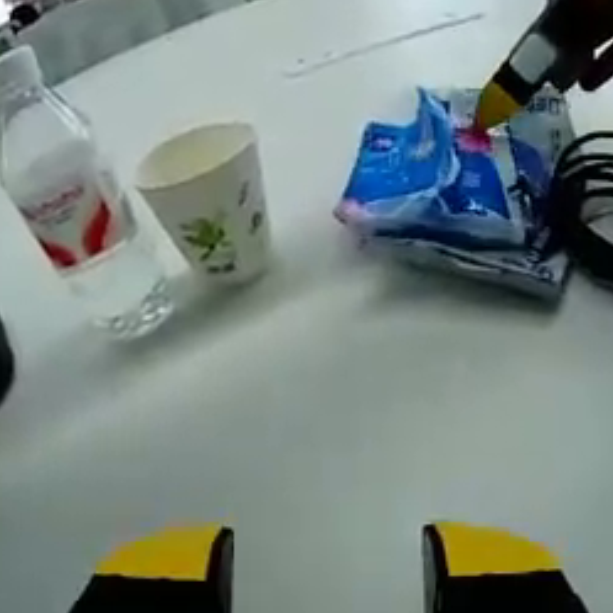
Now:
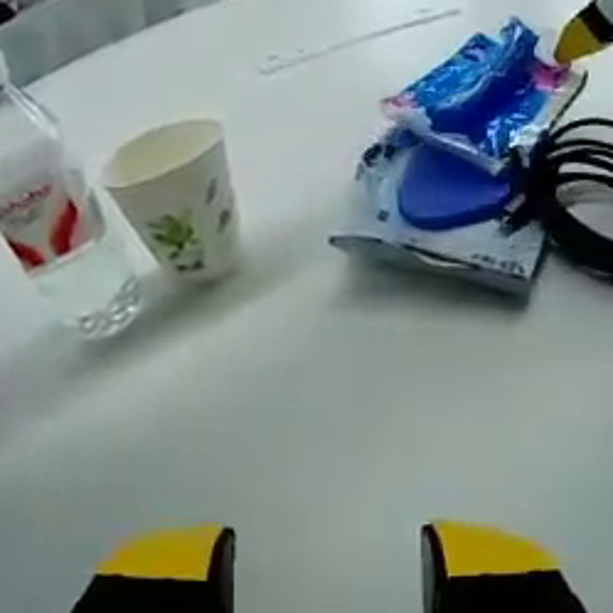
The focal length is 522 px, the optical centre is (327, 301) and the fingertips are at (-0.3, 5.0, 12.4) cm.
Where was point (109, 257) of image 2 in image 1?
[140, 258]
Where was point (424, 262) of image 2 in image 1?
[454, 264]
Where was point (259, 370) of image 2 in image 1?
[288, 372]
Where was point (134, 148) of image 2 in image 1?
[166, 151]
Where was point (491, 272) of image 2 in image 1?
[521, 276]
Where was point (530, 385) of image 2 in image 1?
[555, 391]
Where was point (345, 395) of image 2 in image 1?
[372, 397]
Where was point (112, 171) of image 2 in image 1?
[144, 172]
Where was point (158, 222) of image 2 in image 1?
[190, 224]
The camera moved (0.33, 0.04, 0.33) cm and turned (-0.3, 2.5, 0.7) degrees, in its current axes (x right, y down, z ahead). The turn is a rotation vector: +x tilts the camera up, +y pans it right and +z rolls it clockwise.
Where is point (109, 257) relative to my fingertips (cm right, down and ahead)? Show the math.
Match in image 1: (140, 258)
Lens distortion: too large to triangulate
Depth by eye ≈ 26.6 cm
Right of the camera ≈ -11.9 cm
Down from the camera ≈ -2.4 cm
From the fingertips = (right, down, depth) - fingertips = (-11.9, -2.4, 26.6) - (-0.3, 5.0, 12.4) = (-11.6, -7.4, 14.2) cm
Between the fingers? no
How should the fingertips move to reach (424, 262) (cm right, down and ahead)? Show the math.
Match in image 1: (454, 264)
Lens distortion: small
Without the rotation = (454, 264) rotated by (0.3, -2.5, -0.7) degrees = (430, 260)
Shift in x = 430 - 424 = 6 px, too small to triangulate
Depth by eye ≈ 25.3 cm
Right of the camera = (x - centre x) × depth / focal length = (424 - 327) × 25.3 / 522 = 4.7 cm
Down from the camera = (y - centre y) × depth / focal length = (262 - 301) × 25.3 / 522 = -1.9 cm
From the fingertips = (right, down, depth) - fingertips = (4.7, -1.9, 25.3) - (-0.3, 5.0, 12.4) = (5.0, -6.9, 12.9) cm
Between the fingers? no
